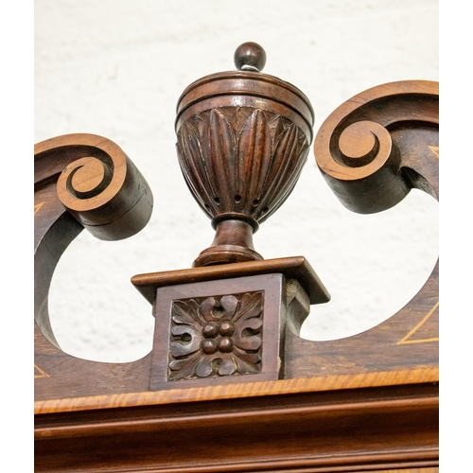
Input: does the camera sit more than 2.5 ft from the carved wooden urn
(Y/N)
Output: Y
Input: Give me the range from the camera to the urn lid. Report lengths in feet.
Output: Around 4.1 ft
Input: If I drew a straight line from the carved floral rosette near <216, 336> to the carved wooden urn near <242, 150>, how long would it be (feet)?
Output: Around 0.5 ft
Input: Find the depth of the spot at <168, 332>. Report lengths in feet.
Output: Around 3.9 ft
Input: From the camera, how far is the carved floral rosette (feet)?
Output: Around 3.9 ft
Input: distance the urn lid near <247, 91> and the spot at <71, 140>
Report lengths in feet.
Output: Around 0.6 ft
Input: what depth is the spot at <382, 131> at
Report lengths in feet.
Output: Around 3.9 ft
